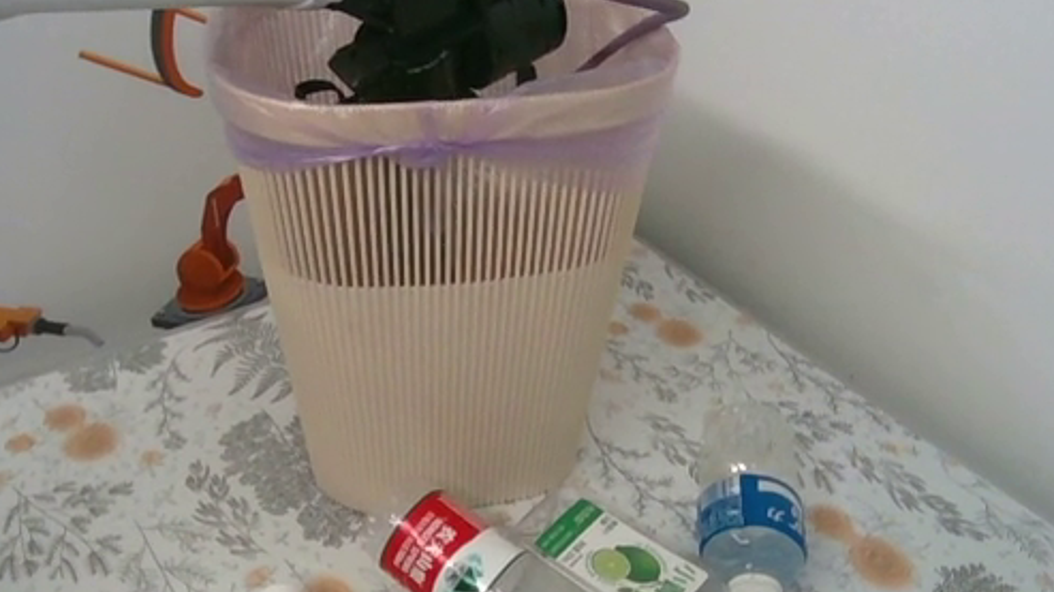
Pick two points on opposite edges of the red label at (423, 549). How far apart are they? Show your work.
Real span ≈ 5.6 cm
Edge pixels: (400, 583), (456, 505)
Span in the image = sqrt((456 - 400)^2 + (583 - 505)^2) = 96 px
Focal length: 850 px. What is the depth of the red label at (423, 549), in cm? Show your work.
Depth = focal length * real span / span in the image = 850 * 5.6 / 96 = 49.6 cm
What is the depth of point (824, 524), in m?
0.579
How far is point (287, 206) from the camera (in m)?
0.429
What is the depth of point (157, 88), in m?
0.700
